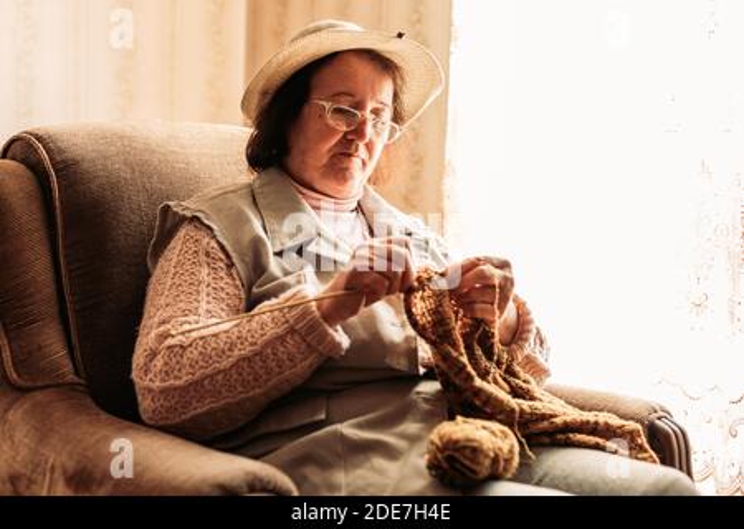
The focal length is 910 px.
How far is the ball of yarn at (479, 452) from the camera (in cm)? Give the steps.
Endpoints: (427, 452), (520, 452)
Physical size ≈ 11.4 cm
Size in pixels = 520 - 427 = 93 px
Depth = focal length × physical size / size in pixels = 910 × 11.4 / 93 = 111.5 cm
